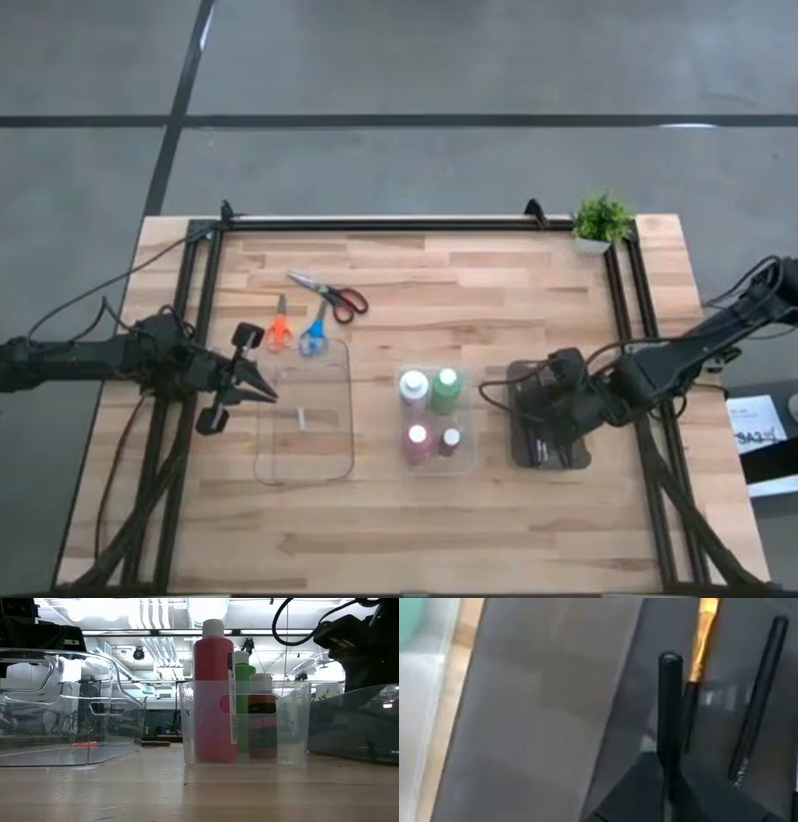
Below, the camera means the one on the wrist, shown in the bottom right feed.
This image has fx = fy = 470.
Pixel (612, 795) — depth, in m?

0.083 meters or so.

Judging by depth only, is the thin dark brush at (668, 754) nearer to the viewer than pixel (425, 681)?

yes

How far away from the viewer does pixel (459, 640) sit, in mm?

About 217 millimeters.

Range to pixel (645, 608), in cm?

It's 18.2 centimeters away.

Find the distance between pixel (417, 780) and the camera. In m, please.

Roughly 0.230 meters from the viewpoint.

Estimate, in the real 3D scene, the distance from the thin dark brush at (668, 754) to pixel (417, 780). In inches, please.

Around 6.4 inches.

